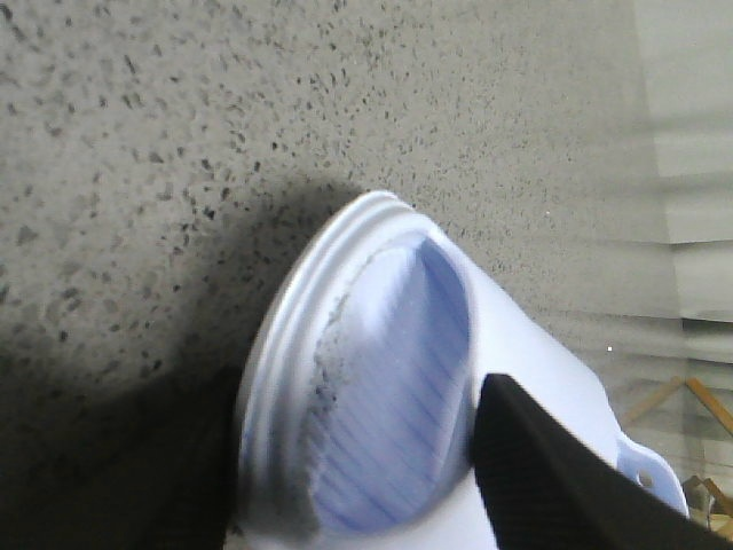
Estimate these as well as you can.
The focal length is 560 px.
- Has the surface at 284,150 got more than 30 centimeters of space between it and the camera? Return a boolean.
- false
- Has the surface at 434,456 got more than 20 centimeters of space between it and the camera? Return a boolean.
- false
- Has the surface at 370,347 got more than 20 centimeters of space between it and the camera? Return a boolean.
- false
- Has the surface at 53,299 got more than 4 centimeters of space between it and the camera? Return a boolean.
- true
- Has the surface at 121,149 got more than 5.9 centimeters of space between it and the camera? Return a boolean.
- true
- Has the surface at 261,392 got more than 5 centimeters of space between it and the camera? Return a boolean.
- true
